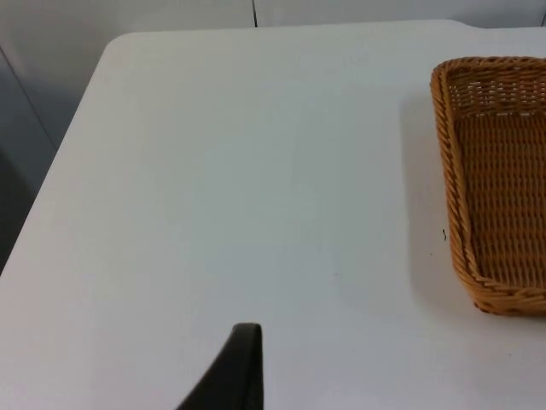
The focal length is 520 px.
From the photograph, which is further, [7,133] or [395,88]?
[7,133]

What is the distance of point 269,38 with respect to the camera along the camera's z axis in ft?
2.342

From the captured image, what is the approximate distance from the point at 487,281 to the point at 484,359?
72mm

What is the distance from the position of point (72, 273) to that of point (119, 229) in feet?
0.197

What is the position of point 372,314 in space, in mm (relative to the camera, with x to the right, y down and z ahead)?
(80, 83, 436)

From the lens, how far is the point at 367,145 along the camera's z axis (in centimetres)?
56.6

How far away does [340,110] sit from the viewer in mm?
607

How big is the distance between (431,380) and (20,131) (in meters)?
0.765

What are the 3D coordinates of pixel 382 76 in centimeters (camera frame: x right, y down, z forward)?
(13.1, -16.9, 64.4)

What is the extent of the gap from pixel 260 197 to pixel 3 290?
0.812 ft

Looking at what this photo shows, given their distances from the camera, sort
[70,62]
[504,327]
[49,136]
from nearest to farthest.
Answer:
1. [504,327]
2. [70,62]
3. [49,136]

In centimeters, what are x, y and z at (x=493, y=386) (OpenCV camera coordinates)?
(16.2, 12.9, 39.5)

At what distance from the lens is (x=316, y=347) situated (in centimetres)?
41.9

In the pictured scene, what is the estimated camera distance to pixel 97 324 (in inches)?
17.38

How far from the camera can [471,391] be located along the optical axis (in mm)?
393

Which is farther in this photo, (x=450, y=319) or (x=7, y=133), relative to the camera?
(x=7, y=133)

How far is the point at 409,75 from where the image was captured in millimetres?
643

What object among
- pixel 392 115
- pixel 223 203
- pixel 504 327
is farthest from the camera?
pixel 392 115

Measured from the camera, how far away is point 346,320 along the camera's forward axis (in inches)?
17.05

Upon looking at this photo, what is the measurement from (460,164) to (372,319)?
0.160 m

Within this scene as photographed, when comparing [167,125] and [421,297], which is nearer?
[421,297]

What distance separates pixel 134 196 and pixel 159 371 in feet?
0.639

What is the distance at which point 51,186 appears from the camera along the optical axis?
55.0cm
